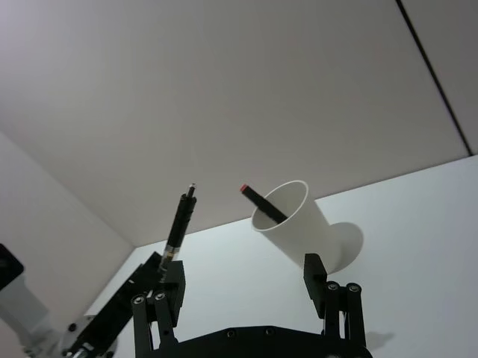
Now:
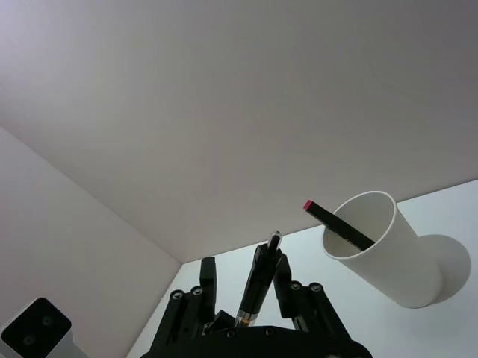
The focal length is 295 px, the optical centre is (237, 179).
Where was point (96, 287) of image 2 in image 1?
[44, 263]
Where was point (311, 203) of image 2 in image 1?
[247, 187]
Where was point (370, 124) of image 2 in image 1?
[301, 126]
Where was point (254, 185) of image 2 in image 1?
[204, 173]
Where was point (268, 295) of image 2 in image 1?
[208, 272]
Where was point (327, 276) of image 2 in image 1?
[259, 255]
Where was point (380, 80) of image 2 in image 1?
[308, 90]
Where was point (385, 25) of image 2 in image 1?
[311, 47]
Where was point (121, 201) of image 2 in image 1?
[77, 181]
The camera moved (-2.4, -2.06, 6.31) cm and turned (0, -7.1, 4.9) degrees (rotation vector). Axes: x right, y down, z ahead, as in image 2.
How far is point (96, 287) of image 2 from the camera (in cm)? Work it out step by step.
Match in image 1: (44, 263)
Lens distortion: small
Without the rotation = (44, 263) rotated by (0, 7.1, -4.9) degrees = (100, 271)
Parallax in y = 271 - 287 = -16 px
Pixels from centre = 271 - 179 = 92 px
Depth = (focal length × move down - pixels from centre × move ahead) / parallax = (295 × (-2.06) - 92 × 6.31) / (-16) = (-607.7 - 580.52) / (-16) = -1188.22 / (-16) = 74.3 cm
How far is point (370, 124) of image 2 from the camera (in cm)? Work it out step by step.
Match in image 1: (301, 126)
Lens distortion: small
Without the rotation = (301, 126) rotated by (0, 7.1, -4.9) degrees = (335, 117)
Parallax in x = 335 - 370 = -35 px
Pixels from centre = 335 - 237 = 98 px
Depth = (focal length × move right - pixels from centre × move ahead) / parallax = (295 × (-2.4) - 98 × 6.31) / (-35) = (-708 - 618.38) / (-35) = -1326.38 / (-35) = 37.9 cm
